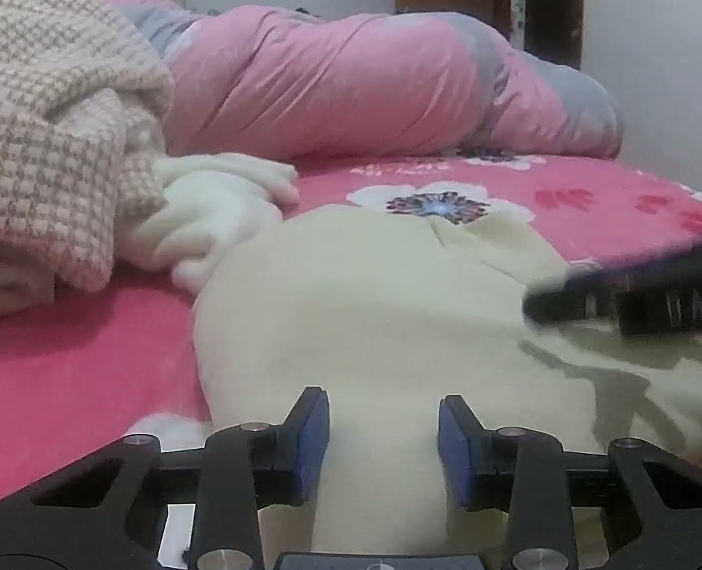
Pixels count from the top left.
- Distance to the rolled pink duvet at (x=346, y=85) exceeds distance to the pink flowered bed sheet at (x=25, y=371) by how much in cm? Use a full sentence.
- From the camera, the rolled pink duvet at (x=346, y=85) is more distant than the pink flowered bed sheet at (x=25, y=371) by 45.6 cm.
- Distance to the spot at pixel (x=635, y=84) exceeds distance to the white garment at (x=225, y=200) by how much in cm? Use a full sentence.
- From the camera, the spot at pixel (x=635, y=84) is more distant than the white garment at (x=225, y=200) by 127.6 cm.
- Distance to the spot at pixel (x=629, y=108) exceeds distance to the spot at pixel (x=255, y=9) by how much in cm? Use a full sentence.
- From the camera, the spot at pixel (x=629, y=108) is more distant than the spot at pixel (x=255, y=9) by 105.1 cm.
- Distance to the spot at pixel (x=51, y=466) exceeds distance to the spot at pixel (x=375, y=394) by how much in cm? Use a full sentence.
- From the camera, the spot at pixel (x=51, y=466) is more distant than the spot at pixel (x=375, y=394) by 3.1 cm.
- Distance to the spot at pixel (x=598, y=54) exceeds distance to the spot at pixel (x=77, y=191) by how much in cm? Use a full sentence.
- From the camera, the spot at pixel (x=598, y=54) is more distant than the spot at pixel (x=77, y=191) by 156.1 cm.
- Calculate the distance from the pink flowered bed sheet at (x=25, y=371) to the white garment at (x=225, y=200). Answer in cm. Use a full sentence.
- A straight line from the pink flowered bed sheet at (x=25, y=371) to the white garment at (x=225, y=200) would be 21.4 cm long.
